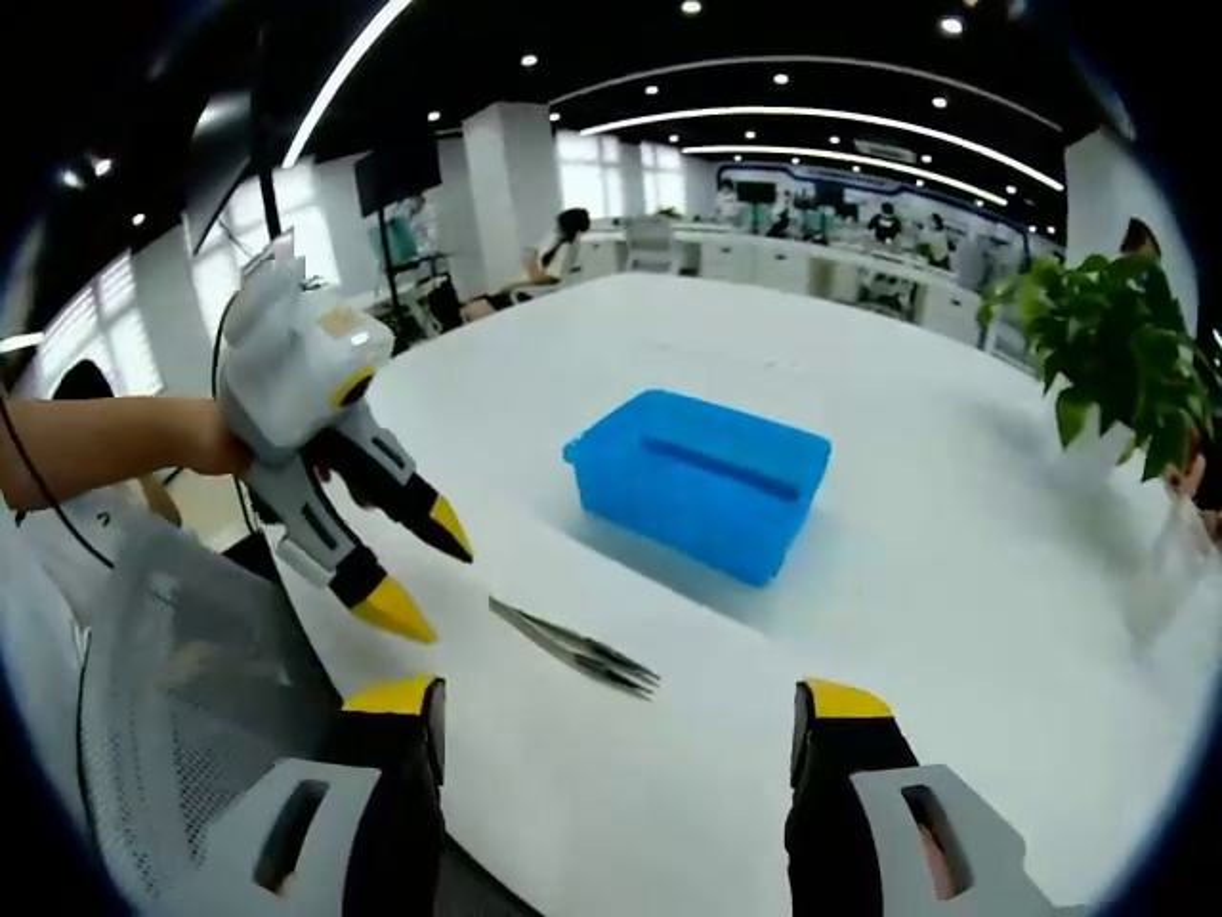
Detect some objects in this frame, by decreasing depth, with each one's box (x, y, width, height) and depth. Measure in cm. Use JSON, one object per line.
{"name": "black monitor", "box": [737, 181, 40, 23], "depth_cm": 410.9}
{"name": "black monitor", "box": [815, 180, 29, 30], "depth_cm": 363.3}
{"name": "gray mesh chair", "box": [626, 216, 56, 59], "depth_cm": 260.8}
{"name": "white desk", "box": [580, 224, 400, 120], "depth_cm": 238.5}
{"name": "blue plastic box", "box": [563, 390, 268, 196], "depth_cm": 31.1}
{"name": "metal tweezers", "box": [489, 596, 172, 103], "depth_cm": 21.2}

